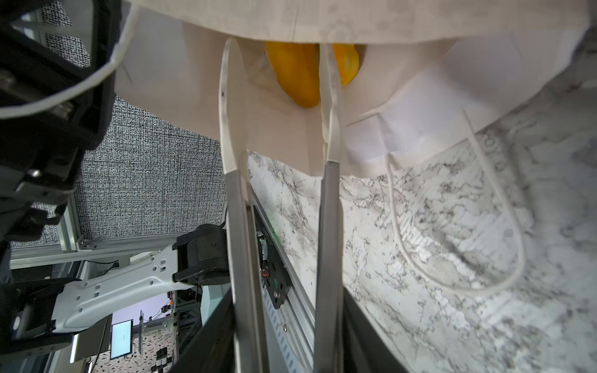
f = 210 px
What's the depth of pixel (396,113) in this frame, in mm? approximately 192 mm
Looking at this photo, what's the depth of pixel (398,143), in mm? approximately 191 mm
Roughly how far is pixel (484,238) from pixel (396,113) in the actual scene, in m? approximately 0.112 m
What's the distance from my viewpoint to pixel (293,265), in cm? approximately 33.4 cm
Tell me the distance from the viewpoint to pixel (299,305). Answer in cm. approximately 32.0 cm
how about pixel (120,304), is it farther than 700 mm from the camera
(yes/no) no
